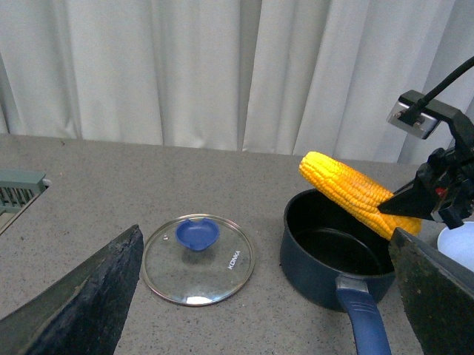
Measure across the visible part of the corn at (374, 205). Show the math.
Real span ≈ 15.6 cm
Edge pixels: (304, 157), (415, 234)
Apparent span = √((415 − 304)² + (234 − 157)²) = 135 px
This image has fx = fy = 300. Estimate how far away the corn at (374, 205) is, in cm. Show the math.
Depth = focal length × real span ÷ apparent span = 300 × 15.6 ÷ 135 = 34.7 cm
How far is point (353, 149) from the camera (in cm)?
71.6
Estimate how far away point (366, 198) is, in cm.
34.6
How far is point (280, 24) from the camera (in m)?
0.560
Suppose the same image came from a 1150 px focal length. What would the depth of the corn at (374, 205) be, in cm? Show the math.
Depth = focal length × real span ÷ apparent span = 1150 × 15.6 ÷ 135 = 132.9 cm
